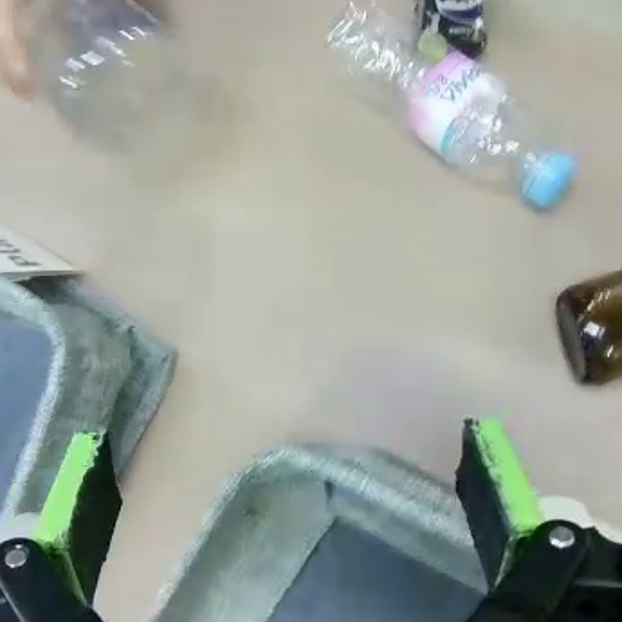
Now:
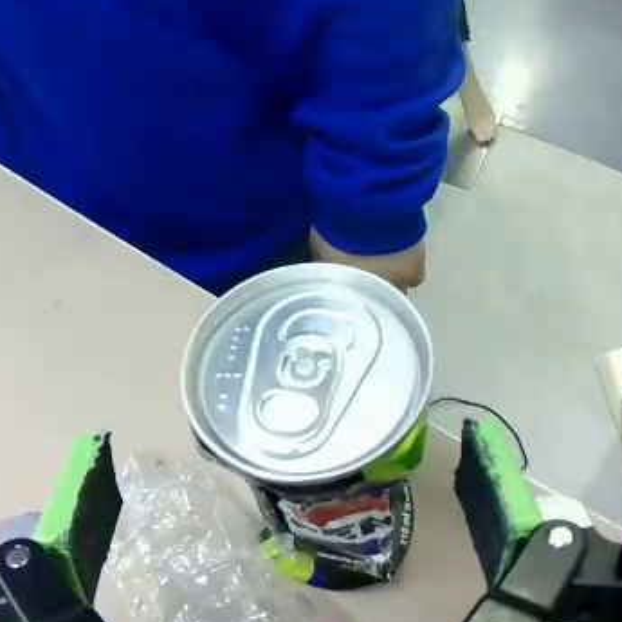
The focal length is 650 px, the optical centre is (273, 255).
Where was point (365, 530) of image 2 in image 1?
[475, 0]
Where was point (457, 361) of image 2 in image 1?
hidden
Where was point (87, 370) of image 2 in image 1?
[285, 2]
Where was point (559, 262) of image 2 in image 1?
out of view
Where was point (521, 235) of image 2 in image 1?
out of view
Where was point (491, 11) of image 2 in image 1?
out of view
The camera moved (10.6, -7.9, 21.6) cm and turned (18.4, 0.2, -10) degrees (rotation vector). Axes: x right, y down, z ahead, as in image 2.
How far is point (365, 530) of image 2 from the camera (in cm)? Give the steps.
Match in image 1: (475, 0)
Lens distortion: too large to triangulate
Estimated depth ≈ 15.3 cm
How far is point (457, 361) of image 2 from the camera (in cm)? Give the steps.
Match in image 1: hidden, so can't triangulate
Estimated depth ≈ 119.8 cm
